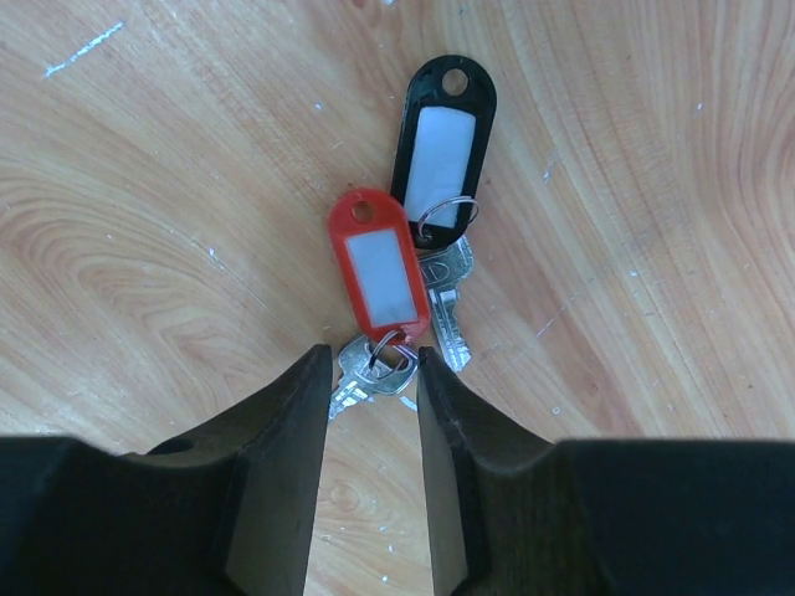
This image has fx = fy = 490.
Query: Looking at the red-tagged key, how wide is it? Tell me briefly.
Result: About 0.020 metres, judging by the image.
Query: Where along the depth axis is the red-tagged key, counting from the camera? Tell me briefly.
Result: Somewhere near 0.124 metres.
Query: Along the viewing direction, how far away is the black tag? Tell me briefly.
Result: I'd say 0.118 metres.
